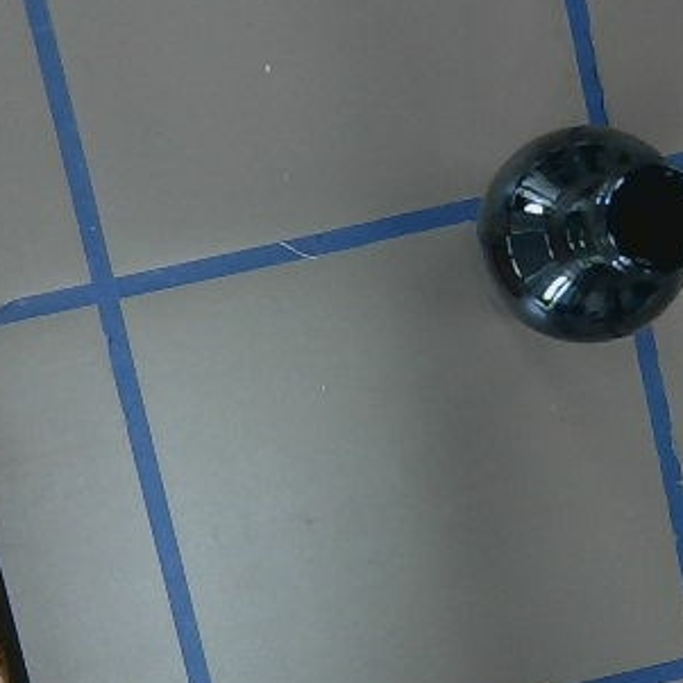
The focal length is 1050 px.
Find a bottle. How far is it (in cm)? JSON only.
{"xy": [591, 225], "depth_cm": 25.9}
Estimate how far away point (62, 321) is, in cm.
48.7
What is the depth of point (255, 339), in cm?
49.4
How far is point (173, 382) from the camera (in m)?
0.49
